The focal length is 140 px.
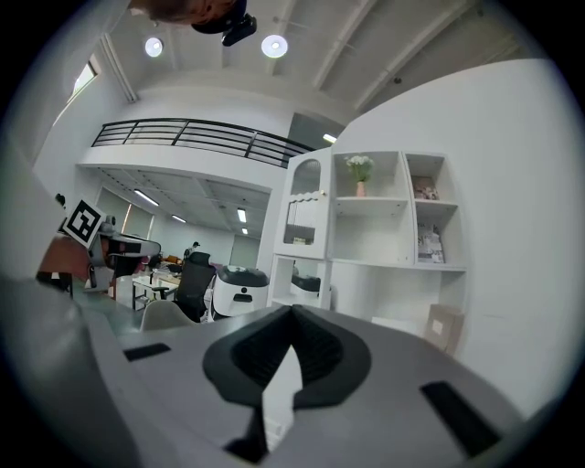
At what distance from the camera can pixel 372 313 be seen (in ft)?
3.363

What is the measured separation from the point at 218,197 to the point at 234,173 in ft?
5.428

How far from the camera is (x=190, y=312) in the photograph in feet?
4.132

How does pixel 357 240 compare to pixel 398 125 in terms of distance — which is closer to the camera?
pixel 357 240

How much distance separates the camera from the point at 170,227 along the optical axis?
516.9cm

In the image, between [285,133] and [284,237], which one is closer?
[284,237]

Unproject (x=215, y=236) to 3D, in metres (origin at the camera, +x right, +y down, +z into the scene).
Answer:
(-3.531, 0.075, 5.727)

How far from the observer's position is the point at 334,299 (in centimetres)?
157.8

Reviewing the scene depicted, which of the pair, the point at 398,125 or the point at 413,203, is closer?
the point at 413,203

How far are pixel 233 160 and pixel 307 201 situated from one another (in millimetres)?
1981

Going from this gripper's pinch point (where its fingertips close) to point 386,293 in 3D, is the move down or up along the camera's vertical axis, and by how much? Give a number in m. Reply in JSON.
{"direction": "down", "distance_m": 0.437}

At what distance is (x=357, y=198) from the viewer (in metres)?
0.642

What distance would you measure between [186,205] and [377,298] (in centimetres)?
528.9

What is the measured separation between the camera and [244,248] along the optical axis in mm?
5726

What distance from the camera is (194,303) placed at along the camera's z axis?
4.224 feet

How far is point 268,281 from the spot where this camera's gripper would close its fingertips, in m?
1.340

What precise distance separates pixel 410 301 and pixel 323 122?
432.3 centimetres

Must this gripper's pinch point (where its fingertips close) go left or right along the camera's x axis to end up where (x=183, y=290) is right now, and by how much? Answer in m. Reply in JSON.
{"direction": "left", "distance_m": 1.395}

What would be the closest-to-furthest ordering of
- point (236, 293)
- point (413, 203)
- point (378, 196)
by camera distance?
point (413, 203) < point (378, 196) < point (236, 293)

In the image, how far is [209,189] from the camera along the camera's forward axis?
2.799 m

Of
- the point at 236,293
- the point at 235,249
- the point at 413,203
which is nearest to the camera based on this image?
the point at 413,203

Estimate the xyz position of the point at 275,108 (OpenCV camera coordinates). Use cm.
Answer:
(-45.7, -321.3, 275.9)

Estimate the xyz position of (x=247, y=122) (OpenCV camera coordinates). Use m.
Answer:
(-1.024, -2.474, 2.472)

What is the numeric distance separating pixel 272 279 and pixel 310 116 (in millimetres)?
4170

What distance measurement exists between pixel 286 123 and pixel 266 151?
1166 mm

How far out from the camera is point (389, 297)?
0.919 m

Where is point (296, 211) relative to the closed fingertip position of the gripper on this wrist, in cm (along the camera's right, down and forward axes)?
(2.4, -17.9, 63.9)
